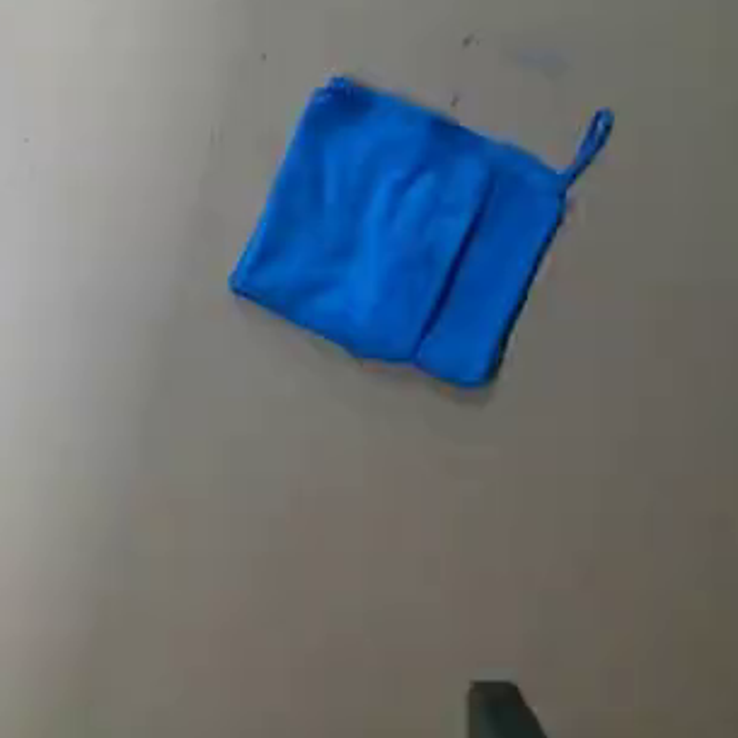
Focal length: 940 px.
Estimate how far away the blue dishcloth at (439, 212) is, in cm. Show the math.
Actual size ≈ 16.7 cm
Opposite edges: (293, 142), (537, 259)
Size in the image = √((537 − 293)² + (259 − 142)²) = 271 px
Distance from the camera = focal length × actual size / size in the image = 940 × 16.7 / 271 = 57.9 cm
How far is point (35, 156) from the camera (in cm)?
58.2
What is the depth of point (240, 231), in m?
0.587
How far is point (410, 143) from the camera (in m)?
0.565
